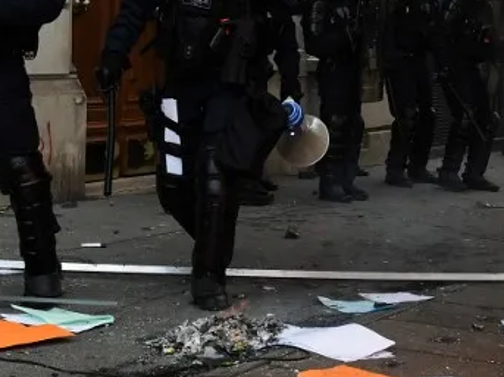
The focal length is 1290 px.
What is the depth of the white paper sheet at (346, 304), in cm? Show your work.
Edge pixels: (318, 301), (375, 304)
True span ≈ 26.5 cm
Span in the image = √((375 − 318)² + (304 − 301)²) = 57 px
Distance from the camera = focal length × true span ÷ span in the image = 1290 × 26.5 ÷ 57 = 599.7 cm
